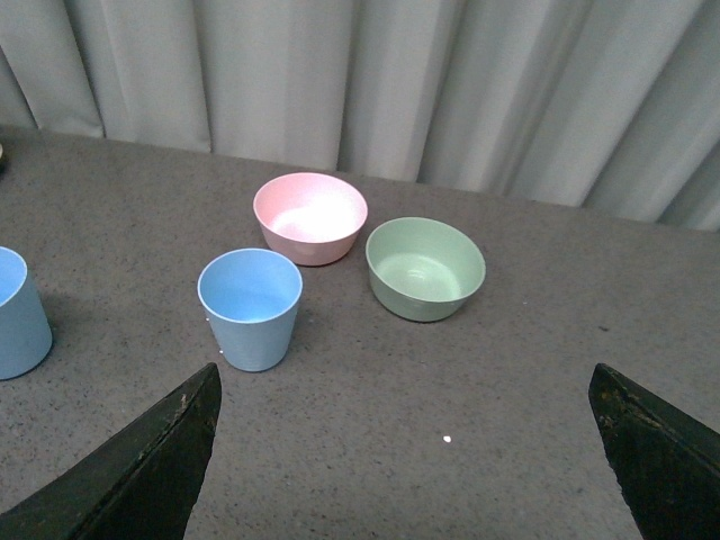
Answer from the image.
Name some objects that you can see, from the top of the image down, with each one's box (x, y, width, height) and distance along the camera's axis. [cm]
- gray curtain: [0, 0, 720, 231]; 55.0 cm
- pink bowl: [253, 172, 115, 94]; 52.6 cm
- green bowl: [366, 217, 120, 105]; 49.3 cm
- blue plastic cup: [0, 246, 53, 134]; 32.6 cm
- blue plastic cup: [198, 249, 105, 123]; 38.8 cm

